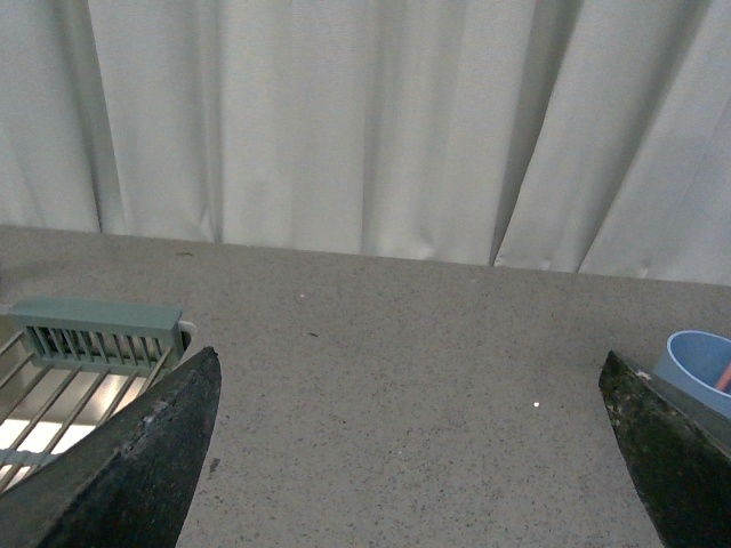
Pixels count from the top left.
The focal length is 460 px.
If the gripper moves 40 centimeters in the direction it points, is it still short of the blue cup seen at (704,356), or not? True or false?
False.
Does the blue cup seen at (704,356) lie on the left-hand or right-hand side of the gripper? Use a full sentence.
The blue cup seen at (704,356) is positioned to the gripper's right.
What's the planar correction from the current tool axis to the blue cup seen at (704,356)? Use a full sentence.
The alignment correction needed for the blue cup seen at (704,356) in the end effector's frame is 29.4 centimeters to the right and 19.1 centimeters down.
